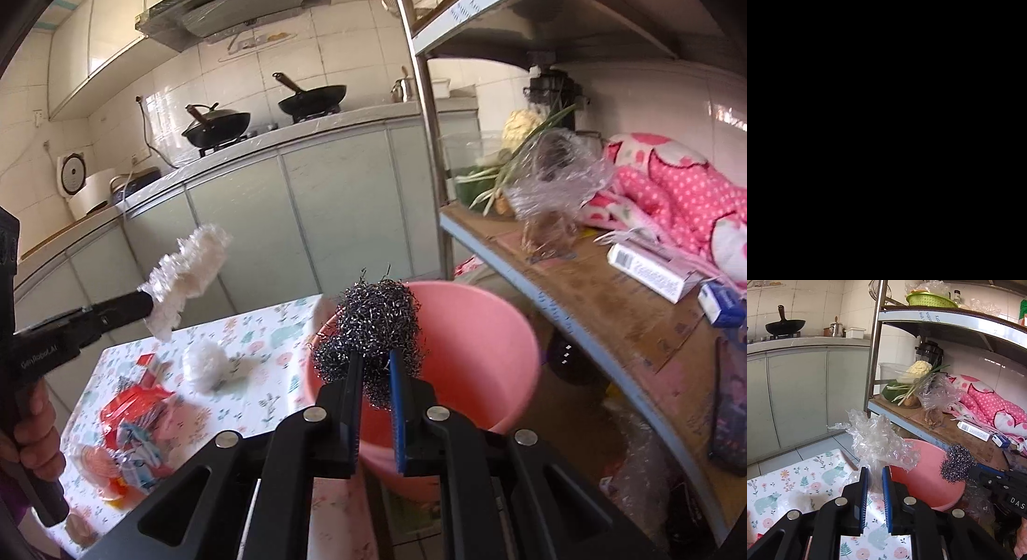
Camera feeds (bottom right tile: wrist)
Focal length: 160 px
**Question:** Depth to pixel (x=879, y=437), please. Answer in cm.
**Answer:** approximately 14.7 cm

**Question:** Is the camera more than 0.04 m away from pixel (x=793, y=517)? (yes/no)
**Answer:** yes

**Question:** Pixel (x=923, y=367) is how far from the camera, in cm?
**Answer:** approximately 59.0 cm

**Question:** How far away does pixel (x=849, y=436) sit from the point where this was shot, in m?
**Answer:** approximately 1.269 m

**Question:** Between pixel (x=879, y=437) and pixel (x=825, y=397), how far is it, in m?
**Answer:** approximately 0.994 m

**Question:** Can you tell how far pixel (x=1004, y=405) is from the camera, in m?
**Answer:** approximately 0.545 m

